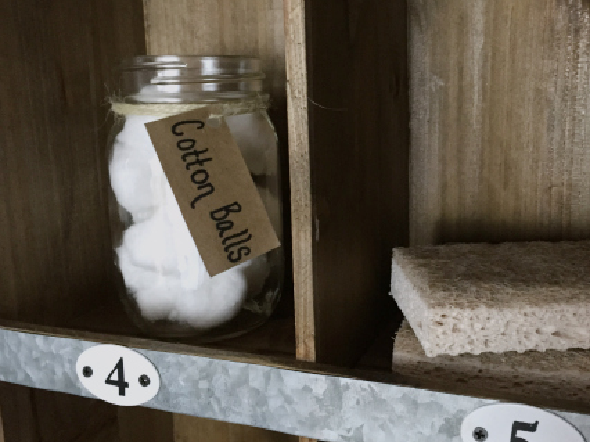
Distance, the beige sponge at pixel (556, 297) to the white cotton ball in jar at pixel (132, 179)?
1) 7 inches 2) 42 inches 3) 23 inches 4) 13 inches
1
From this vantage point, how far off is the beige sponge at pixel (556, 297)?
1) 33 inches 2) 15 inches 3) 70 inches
2
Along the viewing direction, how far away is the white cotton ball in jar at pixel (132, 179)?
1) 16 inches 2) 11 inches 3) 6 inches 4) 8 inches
1
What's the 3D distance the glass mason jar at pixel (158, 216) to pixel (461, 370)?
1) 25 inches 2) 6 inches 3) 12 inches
2
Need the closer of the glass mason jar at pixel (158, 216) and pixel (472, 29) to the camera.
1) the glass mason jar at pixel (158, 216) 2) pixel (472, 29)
1
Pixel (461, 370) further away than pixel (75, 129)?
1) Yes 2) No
2
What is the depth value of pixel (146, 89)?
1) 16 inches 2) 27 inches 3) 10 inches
1
